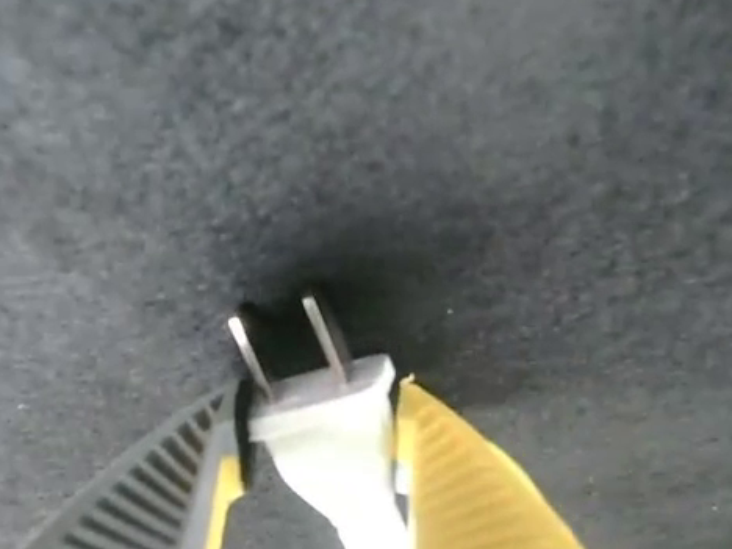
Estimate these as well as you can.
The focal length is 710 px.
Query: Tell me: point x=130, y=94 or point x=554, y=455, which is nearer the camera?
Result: Point x=130, y=94
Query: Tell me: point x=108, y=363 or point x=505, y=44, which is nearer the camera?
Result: Point x=505, y=44
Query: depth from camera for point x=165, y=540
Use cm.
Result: 9 cm
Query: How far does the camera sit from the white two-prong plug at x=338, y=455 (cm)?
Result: 11 cm
